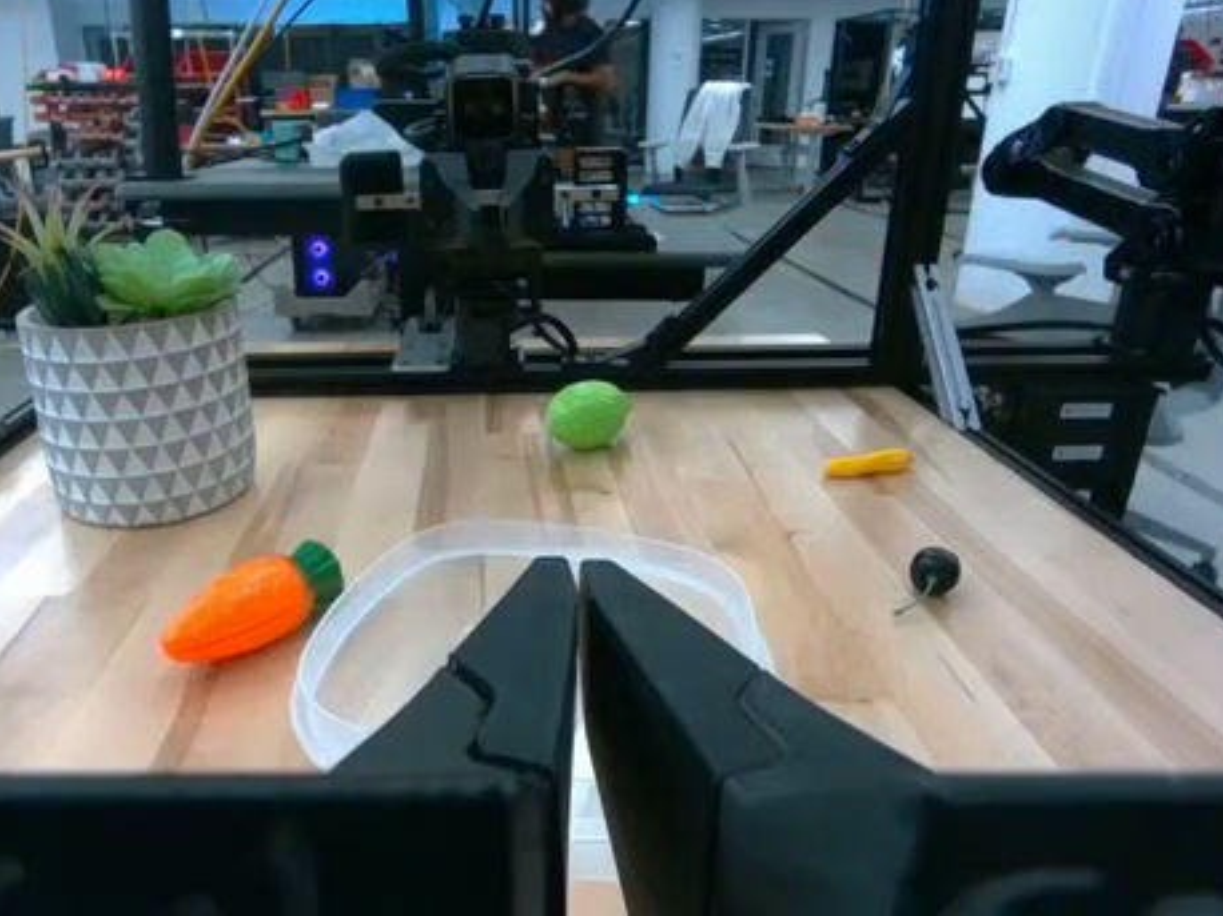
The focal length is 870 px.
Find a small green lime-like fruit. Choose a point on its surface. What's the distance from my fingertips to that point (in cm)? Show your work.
Where the fingertips would meet: at (576, 594), depth: about 11.0 cm
Small green lime-like fruit: at (591, 407), depth: about 64.4 cm
Forward = object depth - fingertip depth = 64.4 - 11.0 = 53.4 cm
Right of the fingertips: about 6.1 cm
Down from the fingertips: about -4.6 cm
Straight-line distance = sqrt(forward^2 + right^2 + down^2) = sqrt(53.4^2 + 6.1^2 + (-4.6)^2) = 53.9 cm
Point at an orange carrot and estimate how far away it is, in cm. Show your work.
Pixel: (265, 596)
Edge pixels: (166, 654), (334, 561)
Span in pixels = sqrt((334 - 166)^2 + (654 - 561)^2) = 192 px
Physical span: about 9.1 cm
Depth = focal length * physical span / span in pixels = 870 * 9.1 / 192 = 41.2 cm
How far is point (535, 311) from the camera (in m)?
0.797
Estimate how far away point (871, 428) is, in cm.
68.4
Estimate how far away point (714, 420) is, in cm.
71.1
